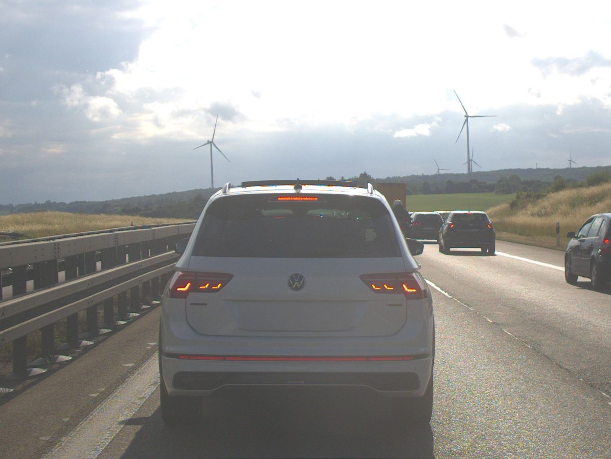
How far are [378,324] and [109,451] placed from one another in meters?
1.85

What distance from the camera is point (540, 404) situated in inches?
396

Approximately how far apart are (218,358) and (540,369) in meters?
5.07

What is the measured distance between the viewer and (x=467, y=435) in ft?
28.4

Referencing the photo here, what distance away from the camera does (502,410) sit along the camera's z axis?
9924 mm

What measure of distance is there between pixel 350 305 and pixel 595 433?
6.68 ft

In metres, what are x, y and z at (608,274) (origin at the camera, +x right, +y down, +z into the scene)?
(5.61, 0.82, 24.20)

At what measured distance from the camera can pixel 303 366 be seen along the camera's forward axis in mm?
7851

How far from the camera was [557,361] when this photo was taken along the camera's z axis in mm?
12810

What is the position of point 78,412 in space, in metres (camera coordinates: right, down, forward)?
(-1.67, 1.33, 9.61)

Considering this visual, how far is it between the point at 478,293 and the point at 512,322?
18.3 feet

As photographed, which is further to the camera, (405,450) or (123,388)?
(123,388)

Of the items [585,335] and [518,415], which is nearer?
[518,415]

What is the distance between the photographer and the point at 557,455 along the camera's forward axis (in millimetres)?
8047

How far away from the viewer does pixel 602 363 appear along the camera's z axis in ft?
41.1

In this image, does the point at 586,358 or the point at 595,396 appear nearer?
the point at 595,396

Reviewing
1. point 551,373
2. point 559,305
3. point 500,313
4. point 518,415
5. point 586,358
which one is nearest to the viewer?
point 518,415

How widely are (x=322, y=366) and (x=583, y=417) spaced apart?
2.50 meters

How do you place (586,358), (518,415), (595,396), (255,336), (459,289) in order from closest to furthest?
1. (255,336)
2. (518,415)
3. (595,396)
4. (586,358)
5. (459,289)

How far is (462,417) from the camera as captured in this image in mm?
9449

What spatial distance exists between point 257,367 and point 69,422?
1.92m

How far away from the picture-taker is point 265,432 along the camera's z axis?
27.7 feet

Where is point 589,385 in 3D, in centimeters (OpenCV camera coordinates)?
(241, 131, 1107)
